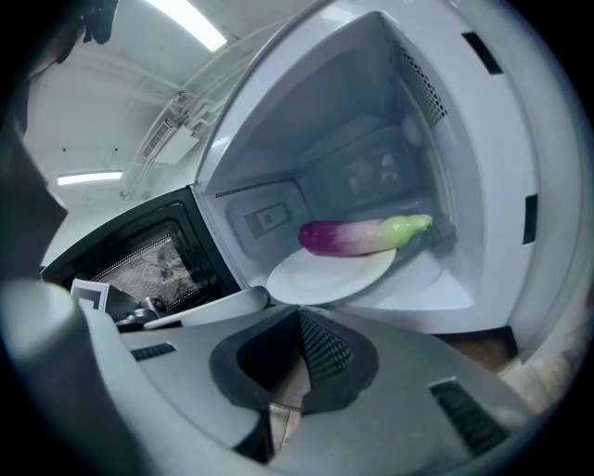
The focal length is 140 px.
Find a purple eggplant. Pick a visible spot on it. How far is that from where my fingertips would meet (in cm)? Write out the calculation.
Where the fingertips would meet: pixel (289, 301), depth: about 10.7 cm
Purple eggplant: pixel (363, 234), depth: about 14.2 cm
Ahead = object depth - fingertip depth = 14.2 - 10.7 = 3.5 cm
Right of the fingertips: about 7.7 cm
Down from the fingertips: about -5.4 cm
Distance = sqrt(ahead^2 + right^2 + down^2) = sqrt(3.5^2 + 7.7^2 + (-5.4)^2) = 10.0 cm
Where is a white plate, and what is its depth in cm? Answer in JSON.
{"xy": [329, 274], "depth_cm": 14.7}
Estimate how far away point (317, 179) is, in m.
0.351
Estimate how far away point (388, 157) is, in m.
0.235
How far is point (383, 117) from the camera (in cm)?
17.3
